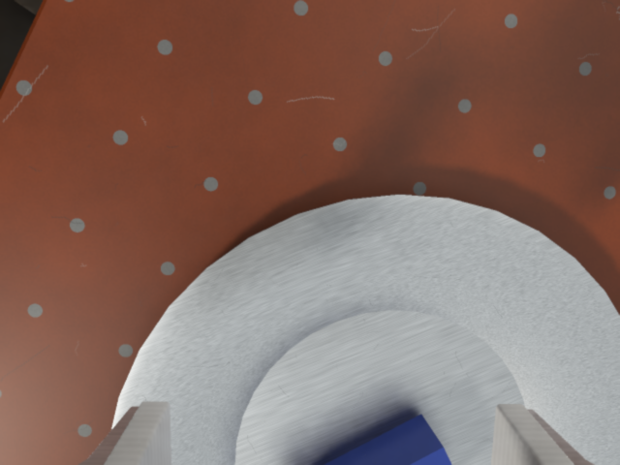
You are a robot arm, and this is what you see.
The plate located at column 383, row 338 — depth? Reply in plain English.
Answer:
0.200 metres, roughly.
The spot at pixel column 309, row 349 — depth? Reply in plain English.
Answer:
0.197 metres, roughly.
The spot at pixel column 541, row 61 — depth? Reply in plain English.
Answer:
0.195 metres, roughly.
